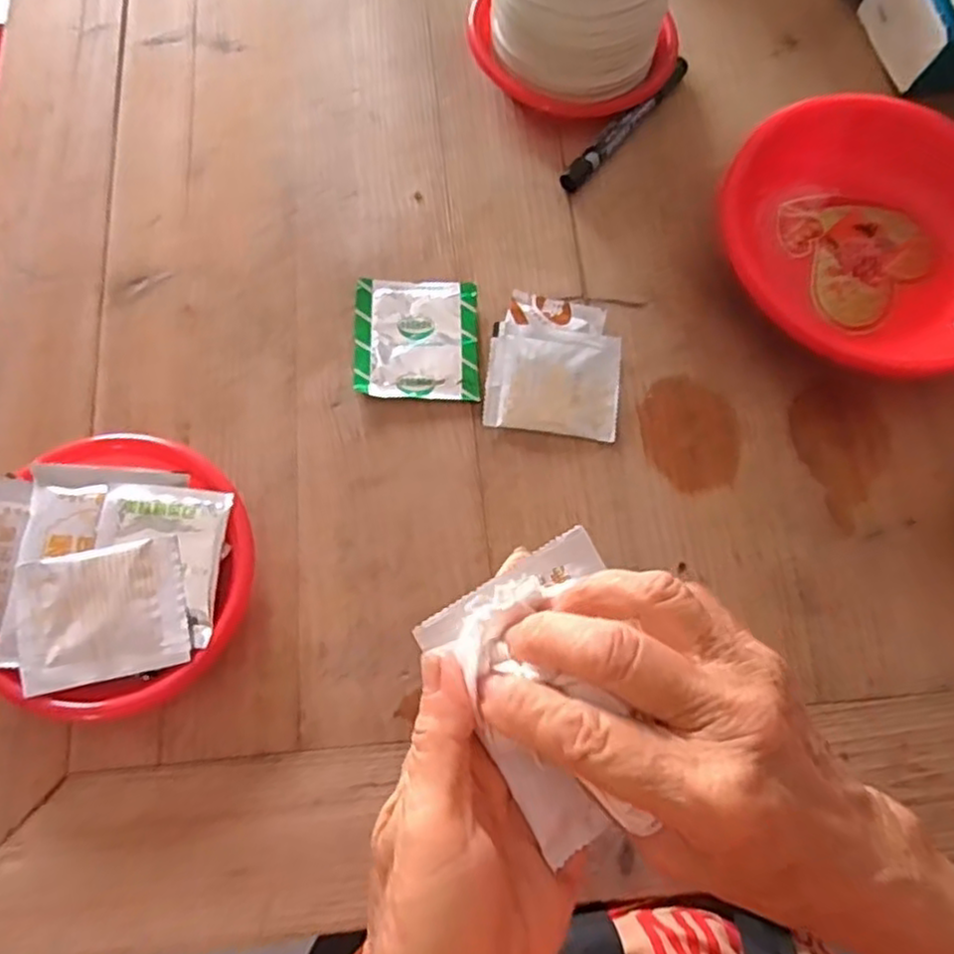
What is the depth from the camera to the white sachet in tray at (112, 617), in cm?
35.8
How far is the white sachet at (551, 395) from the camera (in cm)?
42.8
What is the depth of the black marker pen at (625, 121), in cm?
49.2
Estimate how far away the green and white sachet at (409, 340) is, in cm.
43.9
